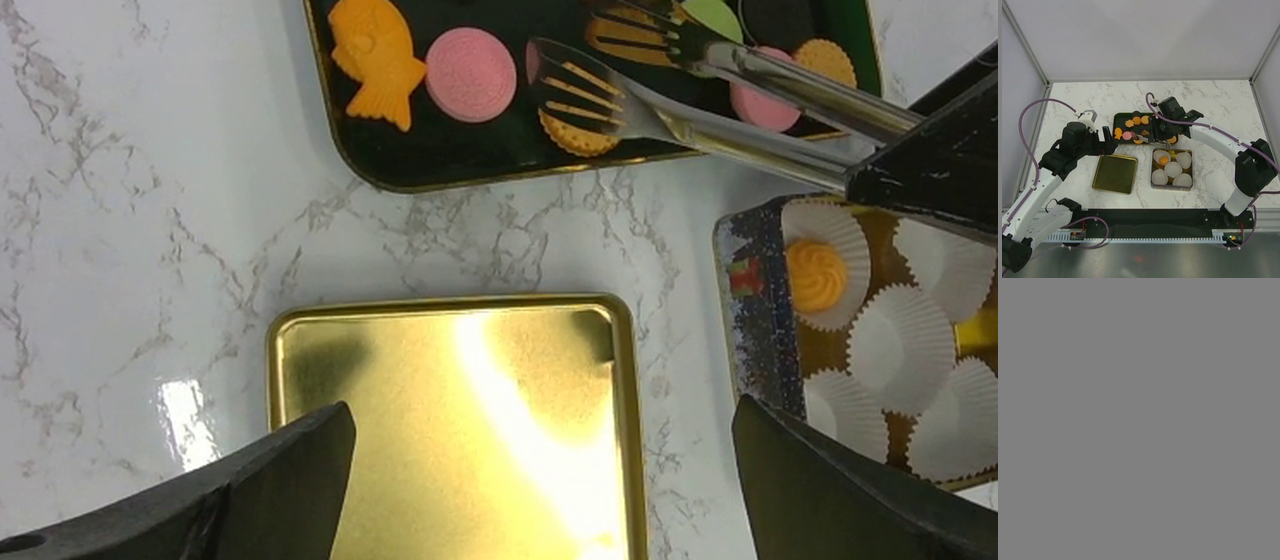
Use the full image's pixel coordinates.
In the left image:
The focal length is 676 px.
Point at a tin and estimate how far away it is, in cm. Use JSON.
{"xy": [739, 340], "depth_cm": 36.6}
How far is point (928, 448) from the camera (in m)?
0.386
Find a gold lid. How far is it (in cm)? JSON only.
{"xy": [451, 486], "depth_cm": 32.1}
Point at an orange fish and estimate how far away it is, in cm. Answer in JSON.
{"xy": [374, 58], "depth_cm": 29.9}
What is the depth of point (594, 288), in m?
0.352
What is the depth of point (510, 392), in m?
0.332
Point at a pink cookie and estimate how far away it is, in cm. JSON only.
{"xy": [470, 73], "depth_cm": 32.1}
